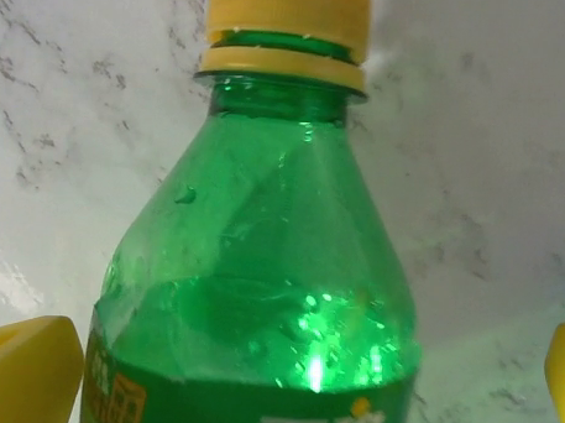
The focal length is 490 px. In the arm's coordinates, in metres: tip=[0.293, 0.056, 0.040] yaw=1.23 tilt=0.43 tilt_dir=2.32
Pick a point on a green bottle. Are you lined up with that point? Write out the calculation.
Green bottle: at (273, 308)
Where the gripper would land: (313, 345)
Gap right in the image ≈ -0.010 m
Gap up in the image ≈ 0.016 m
Image right, in the arm's axes = (cos(yaw), sin(yaw)) = (cos(1.23), sin(1.23)) = (0.334, 0.942)
Image up, in the arm's axes = (-sin(yaw), cos(yaw)) = (-0.942, 0.334)
Move = gap right × image right + gap up × image up = -0.010 × (0.334, 0.942) + 0.016 × (-0.942, 0.334) = (-0.018, -0.004) m
New position = tip + move = (0.293, 0.056) + (-0.018, -0.004) = (0.275, 0.052) m
Distance to move = √((-0.018)² + (-0.004)²) = 0.018 m
Lined up (within 0.02 m)? 0.018 < 0.02, so yes
